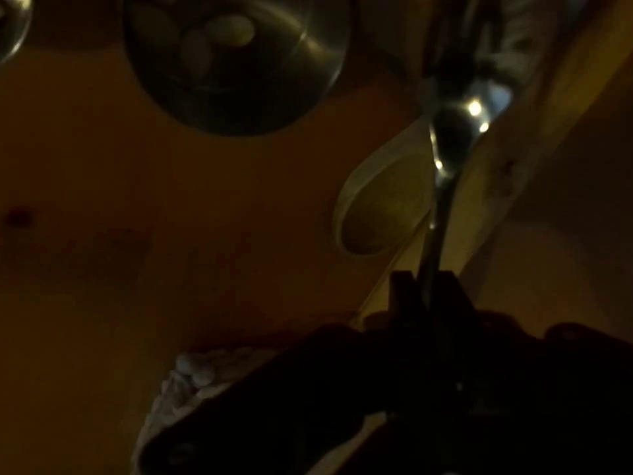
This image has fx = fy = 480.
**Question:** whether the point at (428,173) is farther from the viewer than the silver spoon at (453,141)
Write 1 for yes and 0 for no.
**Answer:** 1

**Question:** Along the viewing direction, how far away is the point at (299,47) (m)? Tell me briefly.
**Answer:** The point at (299,47) has a depth from the camera of 0.188 metres.

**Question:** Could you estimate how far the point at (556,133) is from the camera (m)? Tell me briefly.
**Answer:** The camera is separated from the point at (556,133) by 0.227 metres.

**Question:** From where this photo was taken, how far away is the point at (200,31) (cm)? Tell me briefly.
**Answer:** The z-distance from the camera to the point at (200,31) is 17.5 centimetres.

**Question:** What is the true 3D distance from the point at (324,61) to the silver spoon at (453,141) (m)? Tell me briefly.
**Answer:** As the crow flies, the point at (324,61) to the silver spoon at (453,141) is 0.073 metres.

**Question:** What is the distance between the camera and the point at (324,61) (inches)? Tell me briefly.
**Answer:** The distance between the lens and the point at (324,61) is 7.2 inches.

